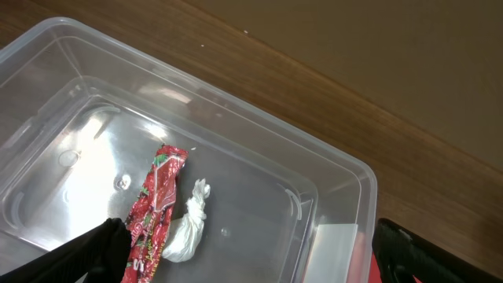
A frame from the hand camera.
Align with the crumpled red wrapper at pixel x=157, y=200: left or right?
Left
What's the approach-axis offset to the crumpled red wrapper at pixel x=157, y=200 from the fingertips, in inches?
5.0in
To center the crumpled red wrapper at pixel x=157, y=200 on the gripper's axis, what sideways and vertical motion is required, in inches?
Left by 3.6in; down by 3.4in
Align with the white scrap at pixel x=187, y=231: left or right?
Left
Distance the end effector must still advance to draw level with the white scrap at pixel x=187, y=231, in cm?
10.9cm
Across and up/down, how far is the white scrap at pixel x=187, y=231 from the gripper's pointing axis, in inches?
Left by 2.4in; down by 4.3in
